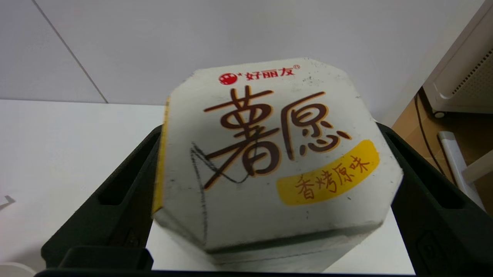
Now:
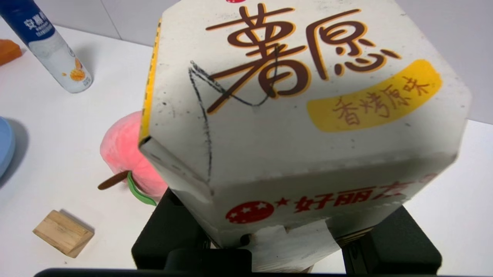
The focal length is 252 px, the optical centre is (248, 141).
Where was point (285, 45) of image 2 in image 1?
moved
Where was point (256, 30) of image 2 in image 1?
moved
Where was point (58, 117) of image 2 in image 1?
out of view
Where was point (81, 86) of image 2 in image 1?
out of view
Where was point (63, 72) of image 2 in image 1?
out of view
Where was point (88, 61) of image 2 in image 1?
out of view
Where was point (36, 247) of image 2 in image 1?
out of view
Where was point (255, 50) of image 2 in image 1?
moved
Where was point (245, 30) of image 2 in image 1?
moved
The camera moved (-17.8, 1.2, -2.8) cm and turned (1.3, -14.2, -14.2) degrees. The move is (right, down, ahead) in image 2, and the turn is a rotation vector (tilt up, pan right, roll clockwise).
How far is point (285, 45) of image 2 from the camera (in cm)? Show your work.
Match in image 1: it moved, so can't triangulate
Estimated depth ≈ 5.9 cm
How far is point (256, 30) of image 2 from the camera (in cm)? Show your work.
Match in image 1: it moved, so can't triangulate
Estimated depth ≈ 6.3 cm
